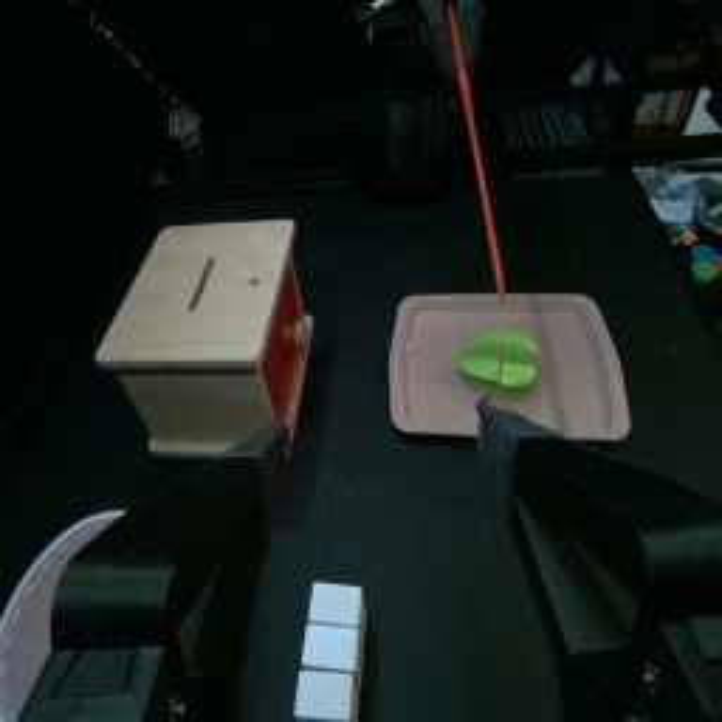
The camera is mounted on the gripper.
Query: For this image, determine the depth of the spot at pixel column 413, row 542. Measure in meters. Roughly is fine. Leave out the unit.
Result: 0.38
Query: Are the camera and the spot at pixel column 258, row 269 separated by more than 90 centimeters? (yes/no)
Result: No.
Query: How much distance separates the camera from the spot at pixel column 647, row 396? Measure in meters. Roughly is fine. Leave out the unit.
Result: 0.44
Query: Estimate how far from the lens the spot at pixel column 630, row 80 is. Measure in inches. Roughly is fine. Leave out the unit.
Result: 33
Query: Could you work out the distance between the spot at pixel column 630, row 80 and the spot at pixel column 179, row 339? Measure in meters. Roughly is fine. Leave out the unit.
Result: 0.91
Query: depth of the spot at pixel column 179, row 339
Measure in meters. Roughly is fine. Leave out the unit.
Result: 0.38
